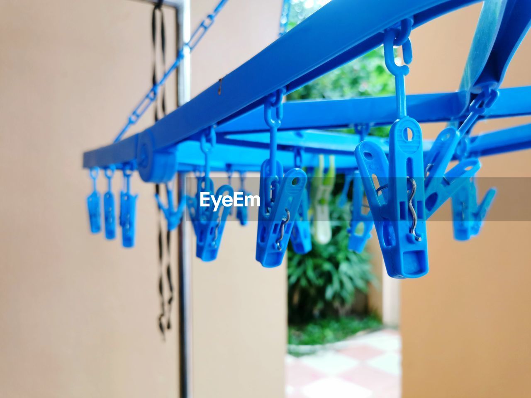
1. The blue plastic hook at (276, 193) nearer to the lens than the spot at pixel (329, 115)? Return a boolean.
True
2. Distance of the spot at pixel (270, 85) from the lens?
44.4 cm
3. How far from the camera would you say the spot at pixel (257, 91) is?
45.4 cm
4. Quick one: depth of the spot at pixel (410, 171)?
39.2 cm
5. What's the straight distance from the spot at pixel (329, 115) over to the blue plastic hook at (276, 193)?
11.7 cm
